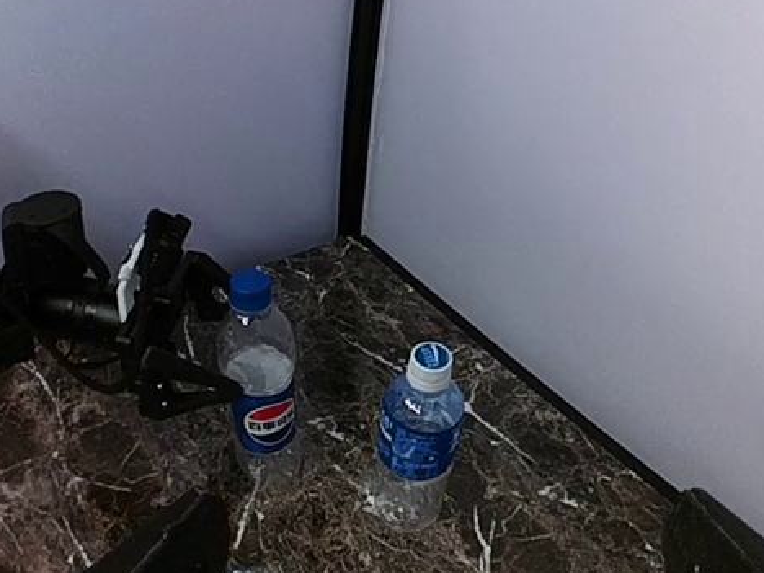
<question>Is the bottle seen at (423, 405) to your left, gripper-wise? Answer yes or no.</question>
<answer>Yes</answer>
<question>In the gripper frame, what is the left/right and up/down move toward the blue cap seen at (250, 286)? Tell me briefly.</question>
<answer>It's 5.5 in to the left and 4.0 in down.</answer>
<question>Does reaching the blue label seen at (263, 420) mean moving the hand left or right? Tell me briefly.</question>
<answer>Left for the blue label seen at (263, 420).</answer>
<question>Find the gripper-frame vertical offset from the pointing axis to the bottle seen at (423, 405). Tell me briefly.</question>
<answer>The gripper should go 7.3 in down.</answer>
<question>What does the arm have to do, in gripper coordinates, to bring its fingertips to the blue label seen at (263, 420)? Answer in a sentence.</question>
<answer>Shift 5.9 in to the left, 8.8 in down and 10.1 in forward.</answer>
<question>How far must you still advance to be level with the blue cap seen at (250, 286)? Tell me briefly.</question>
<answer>10.3 in along the approach axis.</answer>
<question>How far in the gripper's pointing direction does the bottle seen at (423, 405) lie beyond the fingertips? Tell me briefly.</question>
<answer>That'd be 9.4 in.</answer>
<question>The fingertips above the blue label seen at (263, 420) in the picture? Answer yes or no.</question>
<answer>No.</answer>
